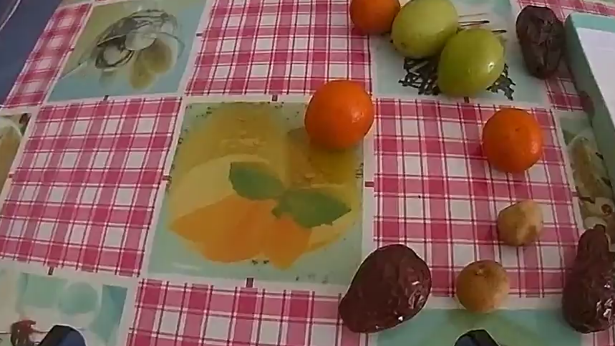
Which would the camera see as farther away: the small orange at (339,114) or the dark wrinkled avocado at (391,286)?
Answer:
the small orange
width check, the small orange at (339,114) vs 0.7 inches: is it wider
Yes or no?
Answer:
yes
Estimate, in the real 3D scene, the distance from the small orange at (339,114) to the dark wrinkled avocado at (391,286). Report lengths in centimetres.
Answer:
9.2 centimetres
